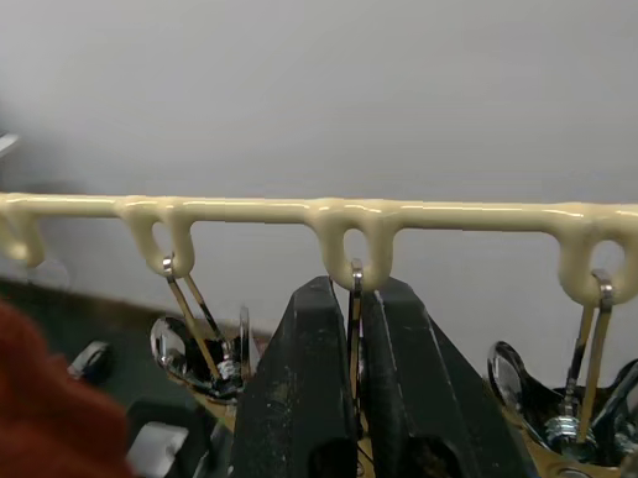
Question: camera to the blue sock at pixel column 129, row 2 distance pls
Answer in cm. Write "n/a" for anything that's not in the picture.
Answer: n/a

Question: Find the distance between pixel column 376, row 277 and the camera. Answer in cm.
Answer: 9.2 centimetres

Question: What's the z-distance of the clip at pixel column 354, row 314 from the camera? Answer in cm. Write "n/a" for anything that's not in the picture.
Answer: 9.0 centimetres

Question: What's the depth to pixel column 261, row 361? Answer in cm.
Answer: 7.4 centimetres

